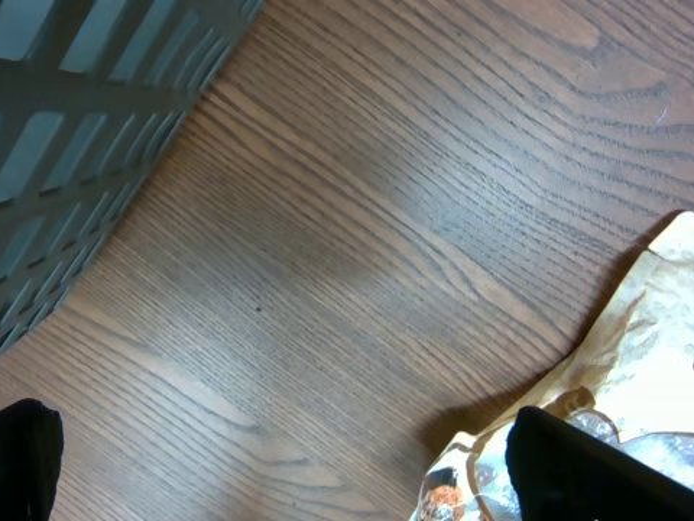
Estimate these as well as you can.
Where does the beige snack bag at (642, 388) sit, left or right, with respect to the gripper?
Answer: Right for the beige snack bag at (642, 388).
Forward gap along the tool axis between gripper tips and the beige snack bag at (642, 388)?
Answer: Roughly 110 mm.
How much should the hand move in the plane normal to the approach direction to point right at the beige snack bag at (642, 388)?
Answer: It's 182 mm to the right and 86 mm down in the gripper's frame.
